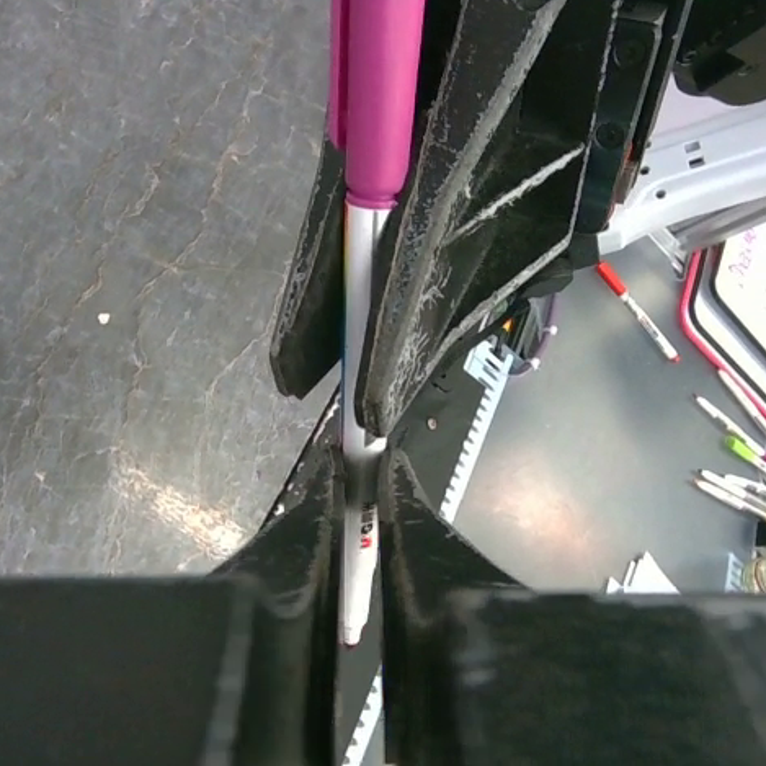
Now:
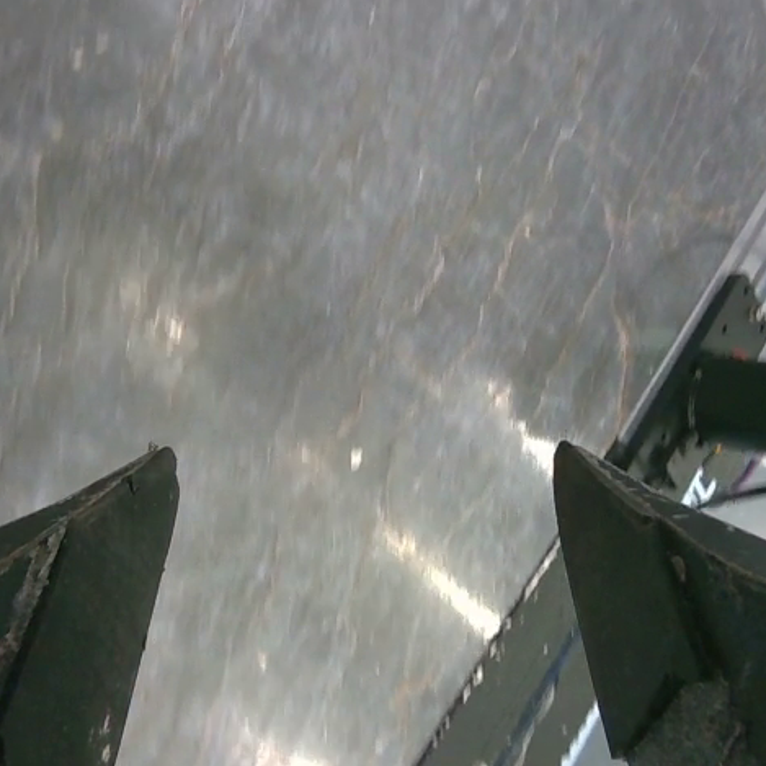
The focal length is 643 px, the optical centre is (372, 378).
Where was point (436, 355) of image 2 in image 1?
[167, 243]
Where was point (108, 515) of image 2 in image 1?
on the gripper
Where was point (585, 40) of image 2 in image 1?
[256, 32]
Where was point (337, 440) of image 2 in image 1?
[82, 303]
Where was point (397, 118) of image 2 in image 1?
[93, 85]
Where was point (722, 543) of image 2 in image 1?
on the gripper
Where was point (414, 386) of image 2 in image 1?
[149, 266]
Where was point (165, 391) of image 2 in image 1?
out of view
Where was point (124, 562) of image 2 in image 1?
on the gripper
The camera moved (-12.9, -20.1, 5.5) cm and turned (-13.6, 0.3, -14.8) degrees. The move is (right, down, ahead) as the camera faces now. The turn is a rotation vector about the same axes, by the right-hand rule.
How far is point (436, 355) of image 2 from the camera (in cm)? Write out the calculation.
In image 1: (167, 243)
Lens distortion: small
Without the rotation = (167, 243) rotated by (13.6, -0.3, 14.8) degrees = (210, 18)
Shift in y = 18 - 355 = -337 px
Pixels from centre = 18 - 378 = -360 px
Depth = (focal length * move down - pixels from centre * move ahead) / shift = (643 * (-20.1) - (-360) * 5.5) / (-337) = (-12924.3 - (-1980)) / (-337) = -10944.3 / (-337) = 32.5 cm
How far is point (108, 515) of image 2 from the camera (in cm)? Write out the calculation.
In image 1: it moves with the camera, so can't triangulate
Depth by eye: about 11.0 cm
